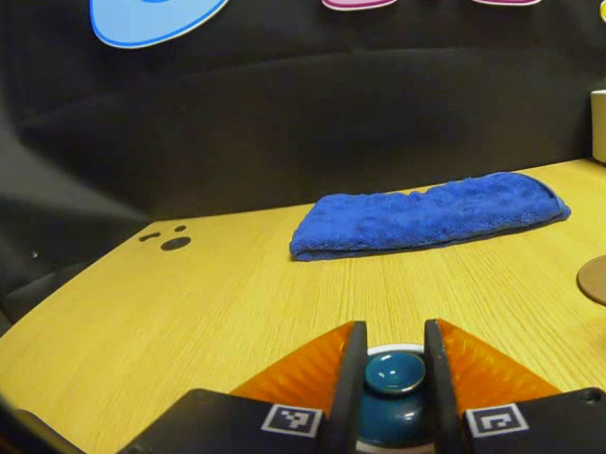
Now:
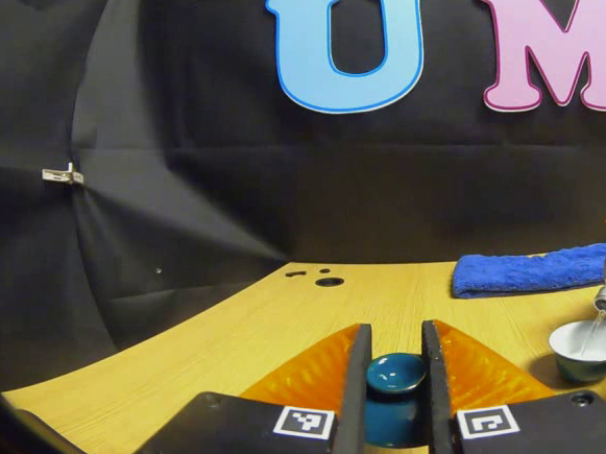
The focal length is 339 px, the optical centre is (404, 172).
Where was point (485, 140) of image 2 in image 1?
[330, 48]
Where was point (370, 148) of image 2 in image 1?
[191, 80]
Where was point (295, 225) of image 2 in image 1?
[145, 180]
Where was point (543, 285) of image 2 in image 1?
[406, 241]
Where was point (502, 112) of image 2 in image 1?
[347, 10]
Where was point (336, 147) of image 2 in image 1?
[156, 86]
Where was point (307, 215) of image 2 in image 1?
[146, 170]
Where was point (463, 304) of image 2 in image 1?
[301, 268]
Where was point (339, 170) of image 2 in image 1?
[164, 112]
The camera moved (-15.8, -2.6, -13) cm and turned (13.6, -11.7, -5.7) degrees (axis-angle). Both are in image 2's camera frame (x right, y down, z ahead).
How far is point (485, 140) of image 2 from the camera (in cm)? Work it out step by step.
In image 1: (330, 48)
Lens distortion: too large to triangulate
Depth by eye ≈ 65.2 cm
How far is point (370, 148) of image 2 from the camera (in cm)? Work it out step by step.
In image 1: (191, 80)
Lens distortion: too large to triangulate
Depth by eye ≈ 65.3 cm
